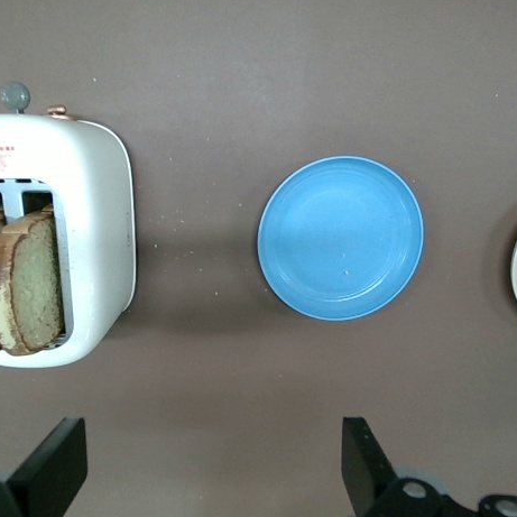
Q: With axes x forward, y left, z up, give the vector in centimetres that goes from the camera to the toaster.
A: (34.7, 18.0, 8.0)
